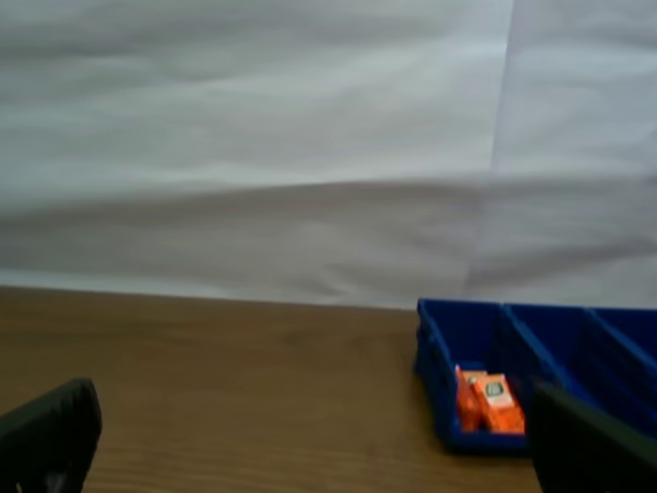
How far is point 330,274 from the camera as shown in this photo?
64.6 cm

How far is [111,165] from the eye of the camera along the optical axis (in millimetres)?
596

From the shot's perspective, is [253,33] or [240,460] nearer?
[240,460]

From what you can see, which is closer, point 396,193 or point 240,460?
point 240,460

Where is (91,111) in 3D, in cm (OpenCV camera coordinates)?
(-32.0, -18.2, 57.9)

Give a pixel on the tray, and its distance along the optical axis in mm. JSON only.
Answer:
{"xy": [587, 359], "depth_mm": 506}

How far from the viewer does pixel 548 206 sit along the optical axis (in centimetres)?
61.0

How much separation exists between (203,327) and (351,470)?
0.285 m

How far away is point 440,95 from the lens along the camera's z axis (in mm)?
572

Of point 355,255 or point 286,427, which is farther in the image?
point 355,255

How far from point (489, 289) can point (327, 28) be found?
1.380 ft

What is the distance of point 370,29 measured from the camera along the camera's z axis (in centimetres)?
55.5

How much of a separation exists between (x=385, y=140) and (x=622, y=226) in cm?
34.7

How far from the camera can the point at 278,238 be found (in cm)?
62.8

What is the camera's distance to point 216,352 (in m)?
0.529

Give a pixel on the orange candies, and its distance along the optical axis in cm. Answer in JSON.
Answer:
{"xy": [487, 401], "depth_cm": 42.9}

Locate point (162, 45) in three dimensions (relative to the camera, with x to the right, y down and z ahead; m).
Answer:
(-0.215, -0.259, 0.559)

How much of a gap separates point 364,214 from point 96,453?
0.414 meters

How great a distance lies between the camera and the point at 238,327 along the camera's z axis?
0.588m
